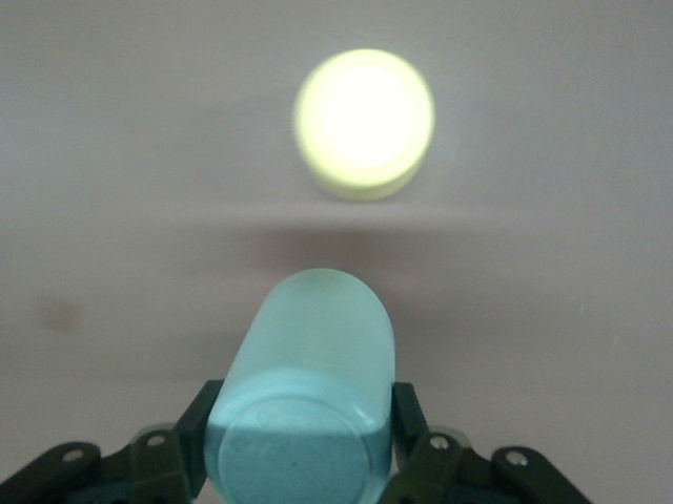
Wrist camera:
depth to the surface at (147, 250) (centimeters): 26.4
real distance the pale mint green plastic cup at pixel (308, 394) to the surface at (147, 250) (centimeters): 19.3
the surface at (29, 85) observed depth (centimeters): 25.0
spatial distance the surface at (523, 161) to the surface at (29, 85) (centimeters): 30.7
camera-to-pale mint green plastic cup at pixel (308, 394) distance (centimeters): 11.6
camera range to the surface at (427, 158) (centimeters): 24.7
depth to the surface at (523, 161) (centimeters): 24.4
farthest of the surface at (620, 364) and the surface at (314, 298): surface at (620, 364)
